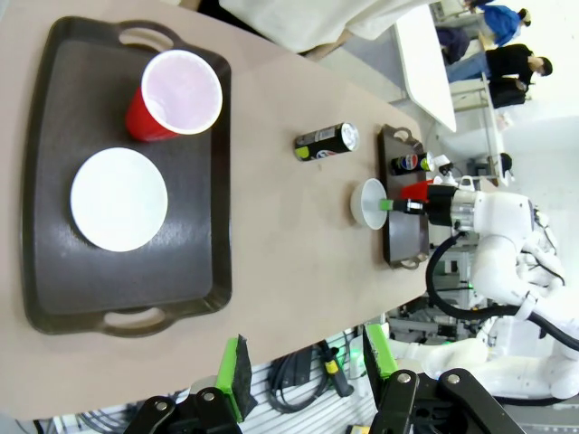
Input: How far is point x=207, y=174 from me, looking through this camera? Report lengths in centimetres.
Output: 49.5 cm
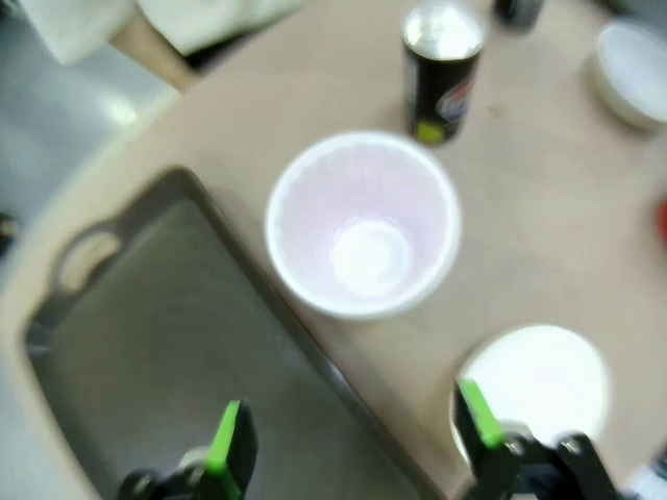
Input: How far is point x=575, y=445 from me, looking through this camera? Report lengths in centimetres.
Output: 7.7 cm
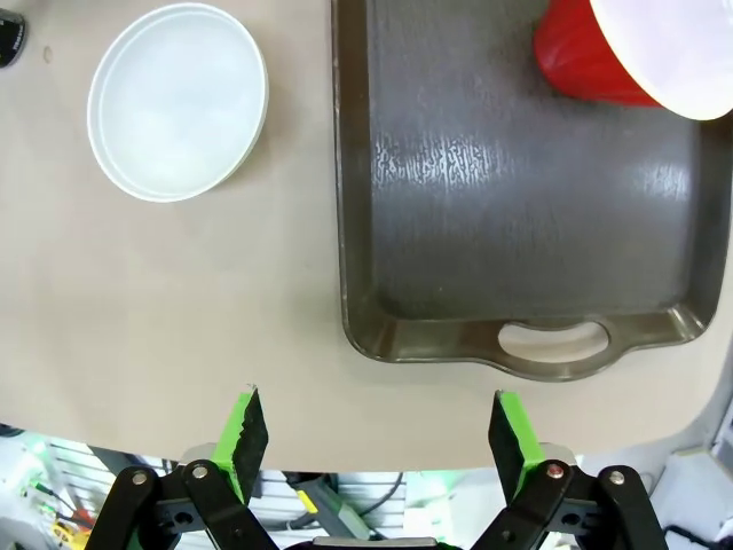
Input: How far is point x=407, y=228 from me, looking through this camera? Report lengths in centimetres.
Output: 25.5 cm
